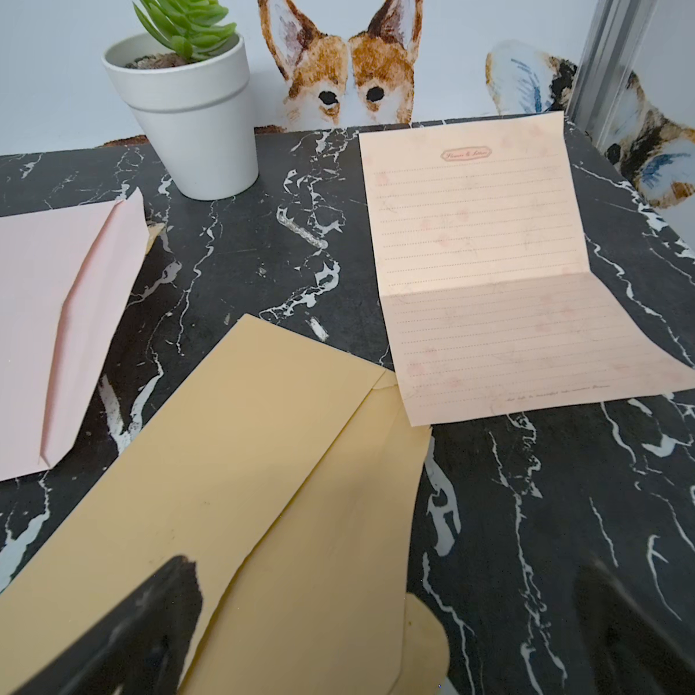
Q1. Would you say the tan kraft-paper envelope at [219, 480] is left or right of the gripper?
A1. left

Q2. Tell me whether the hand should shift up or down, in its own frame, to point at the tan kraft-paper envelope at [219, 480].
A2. down

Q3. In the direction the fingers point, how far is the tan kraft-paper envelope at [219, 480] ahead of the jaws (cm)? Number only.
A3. 6.9

